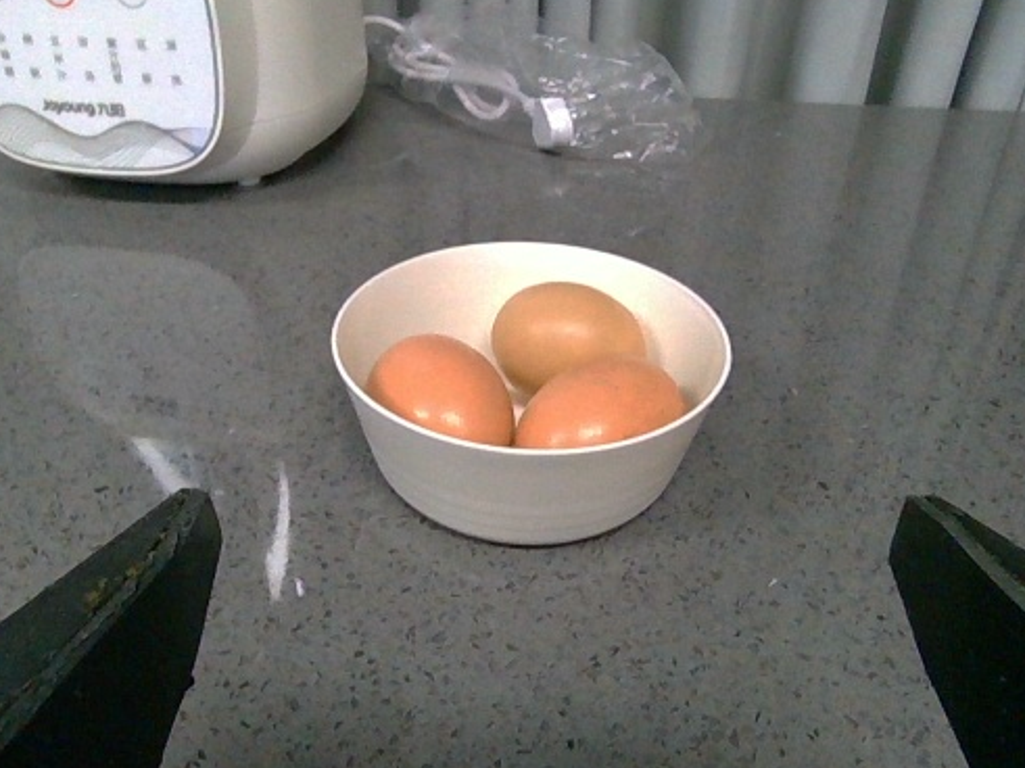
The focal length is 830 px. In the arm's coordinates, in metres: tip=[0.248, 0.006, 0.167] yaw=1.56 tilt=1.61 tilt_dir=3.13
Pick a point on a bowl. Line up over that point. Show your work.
Bowl: at (497, 495)
Where the gripper would land: below the image
Error right in the image ≈ -0.004 m
Error up in the image ≈ 0.093 m
Image right, in the arm's axes = (cos(yaw), sin(yaw)) = (cos(1.56), sin(1.56)) = (0.011, 1.000)
Image up, in the arm's axes = (-sin(yaw), cos(yaw)) = (-1.000, 0.011)
Move = error right × image right + error up × image up = -0.004 × (0.011, 1.000) + 0.093 × (-1.000, 0.011) = (-0.093, -0.003) m
New position = tip + move = (0.248, 0.006) + (-0.093, -0.003) = (0.155, 0.003) m
Length of the move = √((-0.093)² + (-0.003)²) = 0.093 m
Already lined up (within 0.02 m)? 0.093 ≥ 0.02, so no
